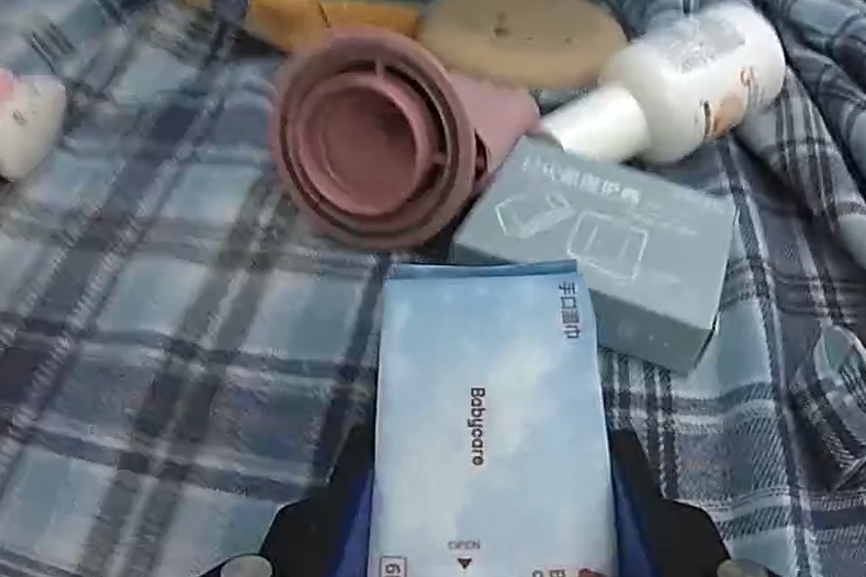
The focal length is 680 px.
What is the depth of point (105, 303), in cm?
16.0
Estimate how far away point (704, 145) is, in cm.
21.4
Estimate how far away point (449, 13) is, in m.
0.248
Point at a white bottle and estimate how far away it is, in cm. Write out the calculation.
Pixel: (698, 76)
Endpoints: (632, 42), (695, 148)
Apparent span = √((695 - 632)² + (148 - 42)²) = 123 px
Physical span ≈ 3.7 cm
Distance from the camera = focal length × physical span / apparent span = 680 × 3.7 / 123 = 20.5 cm
